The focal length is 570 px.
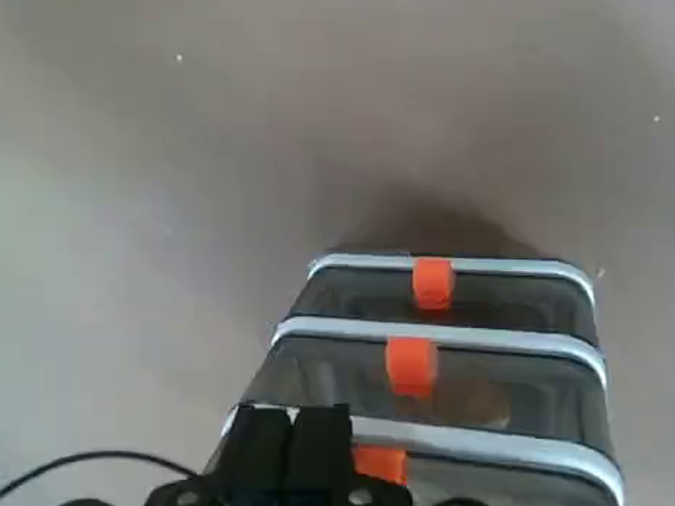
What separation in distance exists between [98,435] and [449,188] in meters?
0.340

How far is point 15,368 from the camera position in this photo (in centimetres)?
41.1

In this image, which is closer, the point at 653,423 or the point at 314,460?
the point at 314,460

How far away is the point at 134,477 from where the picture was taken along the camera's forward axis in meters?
0.451

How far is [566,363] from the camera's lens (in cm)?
20.0

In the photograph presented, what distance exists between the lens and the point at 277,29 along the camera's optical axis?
8.85 inches

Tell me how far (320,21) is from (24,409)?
0.390 metres

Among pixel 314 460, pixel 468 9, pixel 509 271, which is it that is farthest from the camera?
pixel 509 271

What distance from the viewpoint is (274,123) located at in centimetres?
24.7

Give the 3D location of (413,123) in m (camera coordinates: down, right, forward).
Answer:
(-0.053, 0.031, 0.230)

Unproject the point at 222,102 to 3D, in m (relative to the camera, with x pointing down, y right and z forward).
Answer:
(-0.066, -0.051, 0.249)

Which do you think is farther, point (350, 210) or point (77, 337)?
point (77, 337)

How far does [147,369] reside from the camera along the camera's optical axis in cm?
36.6

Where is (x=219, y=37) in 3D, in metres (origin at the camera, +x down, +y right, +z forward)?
(-0.089, -0.049, 0.233)

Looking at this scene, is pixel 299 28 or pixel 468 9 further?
pixel 299 28

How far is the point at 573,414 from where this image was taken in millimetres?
182

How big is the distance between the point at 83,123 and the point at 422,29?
0.561 feet

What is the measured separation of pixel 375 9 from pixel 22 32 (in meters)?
0.168

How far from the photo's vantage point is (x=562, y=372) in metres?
0.197

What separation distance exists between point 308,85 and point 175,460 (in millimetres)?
308

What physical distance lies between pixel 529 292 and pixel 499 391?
58mm

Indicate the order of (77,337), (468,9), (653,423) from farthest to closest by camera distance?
1. (77,337)
2. (653,423)
3. (468,9)

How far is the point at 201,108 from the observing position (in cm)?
25.3
